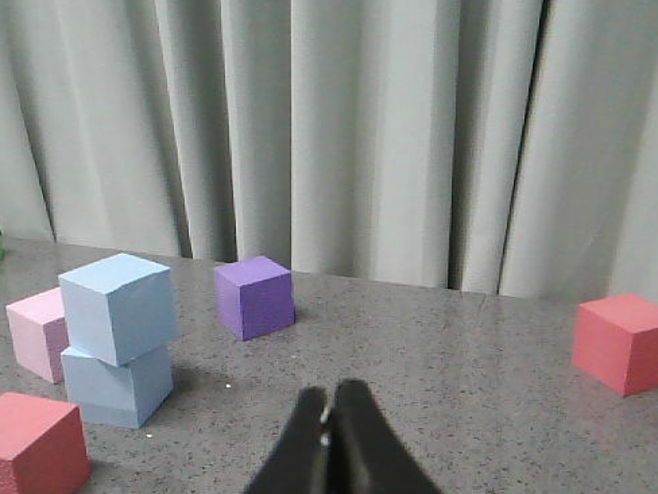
> For the blue block at (x=120, y=308) and the red cube at (x=15, y=460), which is farther from the camera? Tell me briefly.
The blue block, by depth.
> In the real world, how wide is the purple cube at (x=255, y=288)? Tell me briefly.
Maybe 0.078 meters.
> Edge to edge, how wide is the blue block at (x=120, y=308)? Tell me briefly.
0.080 meters or so.
